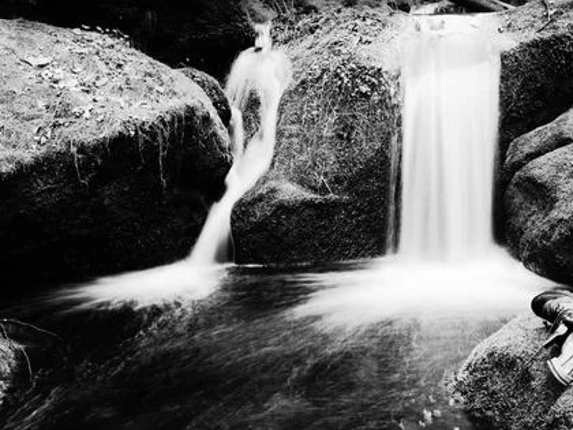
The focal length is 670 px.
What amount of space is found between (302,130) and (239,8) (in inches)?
117

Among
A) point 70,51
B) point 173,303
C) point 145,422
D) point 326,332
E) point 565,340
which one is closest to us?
point 565,340

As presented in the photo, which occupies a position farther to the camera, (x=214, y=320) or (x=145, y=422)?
(x=214, y=320)

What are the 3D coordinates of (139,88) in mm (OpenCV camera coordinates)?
(-1694, -1472, 7890)

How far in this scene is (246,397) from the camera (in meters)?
4.72

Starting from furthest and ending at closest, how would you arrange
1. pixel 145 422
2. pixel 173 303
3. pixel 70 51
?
pixel 70 51 → pixel 173 303 → pixel 145 422

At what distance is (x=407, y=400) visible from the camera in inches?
173

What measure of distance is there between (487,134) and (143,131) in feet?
14.0

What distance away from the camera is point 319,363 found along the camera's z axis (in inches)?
204

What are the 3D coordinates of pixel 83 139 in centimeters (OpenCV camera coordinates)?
(-210, -78, 713)

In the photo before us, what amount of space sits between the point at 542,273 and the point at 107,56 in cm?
564

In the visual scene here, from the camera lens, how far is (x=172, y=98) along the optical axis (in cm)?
782

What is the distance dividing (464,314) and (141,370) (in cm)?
284

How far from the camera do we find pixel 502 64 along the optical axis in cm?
848

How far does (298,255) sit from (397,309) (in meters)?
2.01

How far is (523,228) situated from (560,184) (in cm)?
77

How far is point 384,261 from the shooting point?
810cm

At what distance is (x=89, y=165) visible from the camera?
23.7 feet

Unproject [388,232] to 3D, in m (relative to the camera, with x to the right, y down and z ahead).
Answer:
(1.26, 0.22, 8.31)

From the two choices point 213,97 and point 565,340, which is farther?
point 213,97

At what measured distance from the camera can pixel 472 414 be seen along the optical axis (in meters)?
4.03

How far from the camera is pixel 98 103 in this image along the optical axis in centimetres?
747

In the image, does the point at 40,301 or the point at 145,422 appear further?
the point at 40,301
